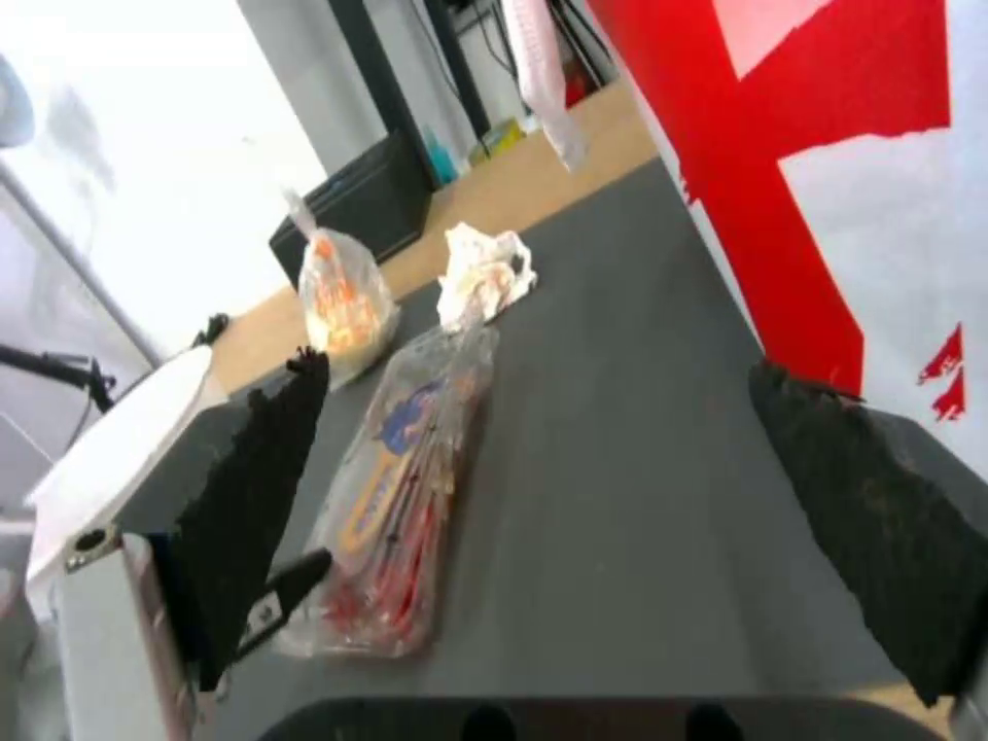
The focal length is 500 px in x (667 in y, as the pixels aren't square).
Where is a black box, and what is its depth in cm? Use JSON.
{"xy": [360, 207], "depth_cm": 68.9}
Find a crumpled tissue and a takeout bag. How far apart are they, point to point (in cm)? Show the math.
Crumpled tissue: at (482, 272), depth ≈ 45.9 cm
Takeout bag: at (803, 154), depth ≈ 14.1 cm
Offset across the image ≈ 10.2 cm
Depth offset = 45.9 − 14.1 = 31.8 cm
Total distance = √(offset across the image² + depth offset²) = √(10.2² + 31.8²) = 33.4 cm
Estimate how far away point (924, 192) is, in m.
0.123
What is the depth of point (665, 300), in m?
0.360
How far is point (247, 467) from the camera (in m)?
0.093
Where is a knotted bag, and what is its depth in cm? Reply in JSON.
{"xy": [340, 300], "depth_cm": 49.6}
